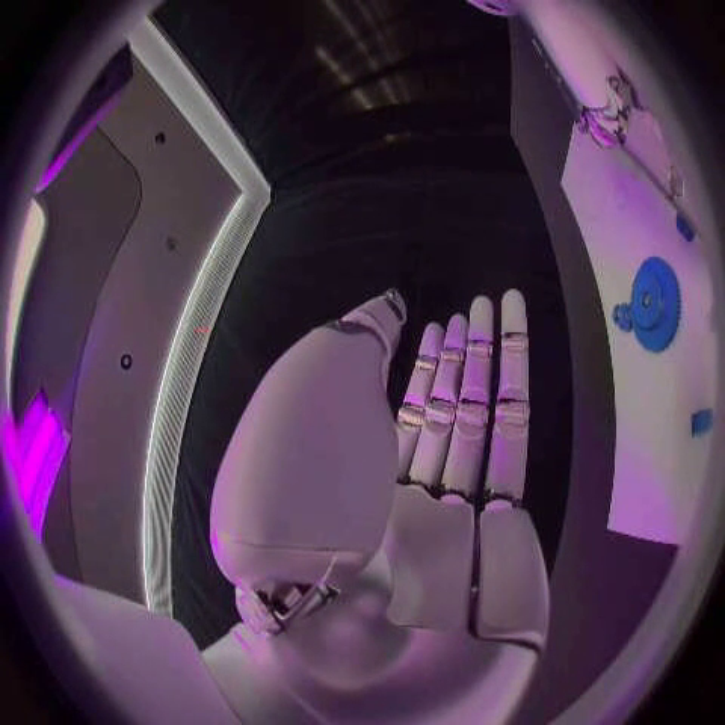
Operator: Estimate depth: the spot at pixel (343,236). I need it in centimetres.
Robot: It's roughly 84.0 centimetres from the lens.
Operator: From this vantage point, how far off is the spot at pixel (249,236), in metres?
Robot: Estimated at 1.223 metres.
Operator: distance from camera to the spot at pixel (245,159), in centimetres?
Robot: The camera is 105.2 centimetres from the spot at pixel (245,159).
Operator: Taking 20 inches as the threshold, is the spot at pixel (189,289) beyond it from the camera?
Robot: yes
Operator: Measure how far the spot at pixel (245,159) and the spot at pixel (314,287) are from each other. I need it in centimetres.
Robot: Around 117.1 centimetres, point to point.
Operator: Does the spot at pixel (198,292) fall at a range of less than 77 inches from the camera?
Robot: yes
